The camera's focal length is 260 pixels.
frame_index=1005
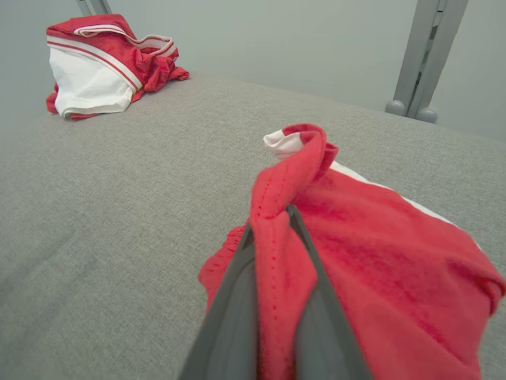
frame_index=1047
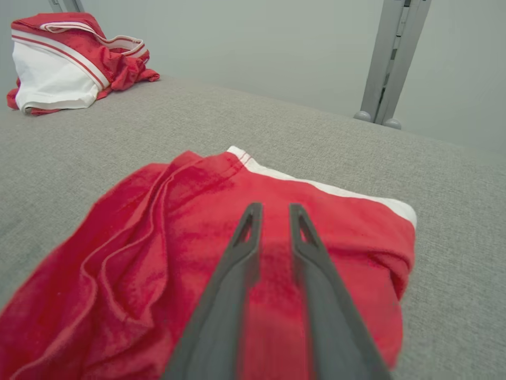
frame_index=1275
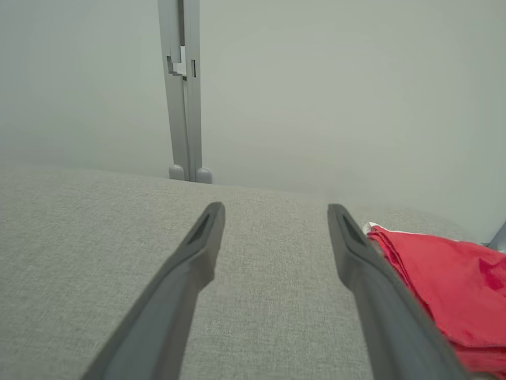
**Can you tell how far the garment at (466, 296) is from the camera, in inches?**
approx. 8.0 inches

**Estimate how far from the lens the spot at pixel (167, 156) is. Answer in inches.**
approx. 27.4 inches

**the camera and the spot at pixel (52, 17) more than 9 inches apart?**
yes

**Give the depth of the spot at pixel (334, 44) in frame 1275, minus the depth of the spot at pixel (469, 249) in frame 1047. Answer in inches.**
13.9 inches

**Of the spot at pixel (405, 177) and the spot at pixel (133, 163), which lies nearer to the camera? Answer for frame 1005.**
the spot at pixel (405, 177)

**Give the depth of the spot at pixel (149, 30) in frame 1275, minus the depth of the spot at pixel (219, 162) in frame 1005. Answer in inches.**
10.2 inches

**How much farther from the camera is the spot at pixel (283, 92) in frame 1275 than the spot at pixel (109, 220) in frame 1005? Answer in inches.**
13.4 inches

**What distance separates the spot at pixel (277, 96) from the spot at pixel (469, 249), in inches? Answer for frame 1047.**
approx. 23.8 inches

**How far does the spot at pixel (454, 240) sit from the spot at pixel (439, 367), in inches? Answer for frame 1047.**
approx. 3.7 inches

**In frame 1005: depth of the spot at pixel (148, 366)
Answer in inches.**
approx. 6.5 inches

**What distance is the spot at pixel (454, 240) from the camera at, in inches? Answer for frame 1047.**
approx. 7.3 inches

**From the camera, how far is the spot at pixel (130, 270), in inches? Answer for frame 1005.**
approx. 8.3 inches

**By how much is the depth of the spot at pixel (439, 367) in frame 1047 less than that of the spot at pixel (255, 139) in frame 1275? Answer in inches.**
20.7 inches

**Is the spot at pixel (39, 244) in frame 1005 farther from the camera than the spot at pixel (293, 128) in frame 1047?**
no

